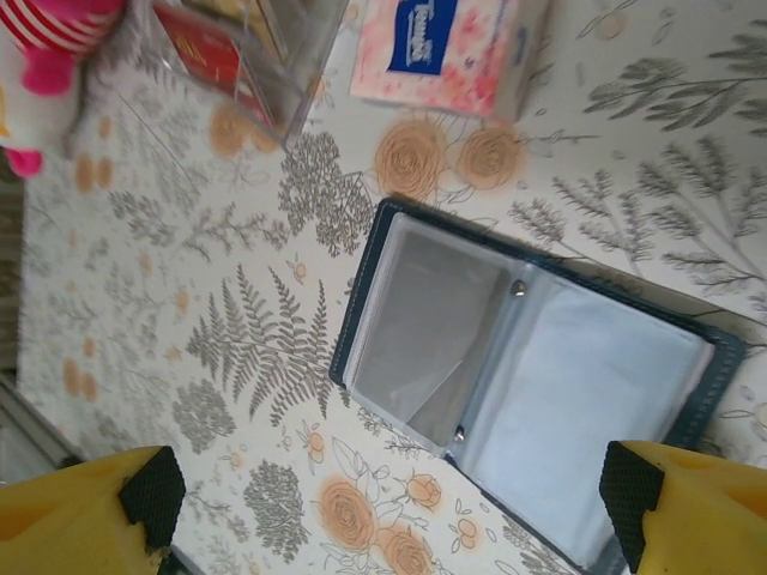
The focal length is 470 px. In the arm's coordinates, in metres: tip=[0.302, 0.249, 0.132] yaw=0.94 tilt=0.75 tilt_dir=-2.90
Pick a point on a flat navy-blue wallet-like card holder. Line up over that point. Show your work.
Flat navy-blue wallet-like card holder: at (527, 371)
Spot straight below the gripper: (551, 379)
Offset right in the image ≈ -0.010 m
Offset up in the image ≈ 0.003 m
Image right, in the arm's axes = (cos(yaw), sin(yaw)) = (cos(0.94), sin(0.94)) = (0.590, 0.808)
Image up, in the arm's axes = (-sin(yaw), cos(yaw)) = (-0.808, 0.590)
Move = offset right · image right + offset up · image up = -0.010 · (0.590, 0.808) + 0.003 · (-0.808, 0.590) = (-0.008, -0.006) m
Goal = tip + move = (0.302, 0.249) + (-0.008, -0.006) = (0.294, 0.243) m
Distance to move = √((-0.008)² + (-0.006)²) = 0.010 m
Already lined up (within 0.02 m)? 0.010 < 0.02, so yes
